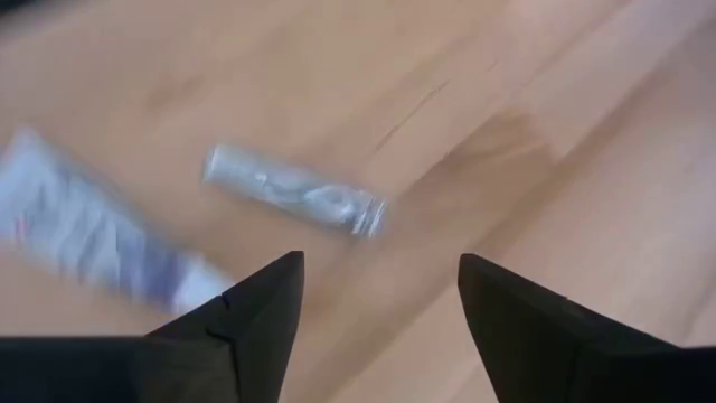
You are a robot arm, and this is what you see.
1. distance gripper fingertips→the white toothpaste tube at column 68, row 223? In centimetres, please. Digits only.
12
